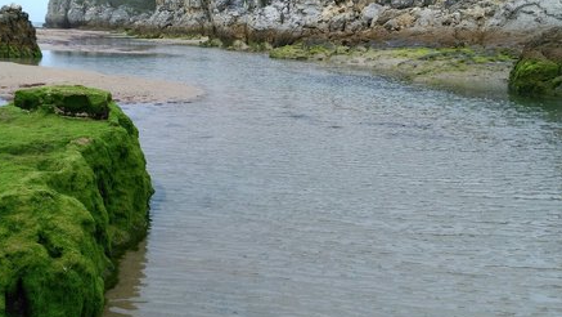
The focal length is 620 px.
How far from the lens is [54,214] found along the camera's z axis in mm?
6578

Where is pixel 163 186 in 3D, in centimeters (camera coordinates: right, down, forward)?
(-232, 55, 1228)

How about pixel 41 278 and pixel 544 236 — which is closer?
pixel 41 278

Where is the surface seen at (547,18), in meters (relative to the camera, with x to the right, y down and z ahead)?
(18.58, -9.73, 44.30)

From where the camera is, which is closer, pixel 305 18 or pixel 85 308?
pixel 85 308

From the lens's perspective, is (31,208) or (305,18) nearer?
(31,208)

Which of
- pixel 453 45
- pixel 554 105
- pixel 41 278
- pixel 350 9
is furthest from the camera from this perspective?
pixel 350 9

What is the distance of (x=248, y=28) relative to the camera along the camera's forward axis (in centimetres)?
7387

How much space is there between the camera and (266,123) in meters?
20.9

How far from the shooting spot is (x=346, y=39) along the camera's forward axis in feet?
200

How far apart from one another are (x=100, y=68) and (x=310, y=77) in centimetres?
1376

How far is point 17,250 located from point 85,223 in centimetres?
115

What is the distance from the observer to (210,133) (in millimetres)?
18341

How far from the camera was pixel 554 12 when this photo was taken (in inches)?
1721

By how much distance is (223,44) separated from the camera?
76315mm

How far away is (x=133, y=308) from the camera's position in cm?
683

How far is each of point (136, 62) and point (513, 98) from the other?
2927 centimetres

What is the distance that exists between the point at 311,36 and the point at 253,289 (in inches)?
2319

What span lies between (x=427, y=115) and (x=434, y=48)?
1168 inches

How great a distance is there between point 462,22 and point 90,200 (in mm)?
48777

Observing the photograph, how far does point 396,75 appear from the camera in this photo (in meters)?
42.3

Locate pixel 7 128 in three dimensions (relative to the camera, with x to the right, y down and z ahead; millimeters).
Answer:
(-4242, -468, 9565)

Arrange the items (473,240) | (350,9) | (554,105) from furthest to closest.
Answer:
1. (350,9)
2. (554,105)
3. (473,240)
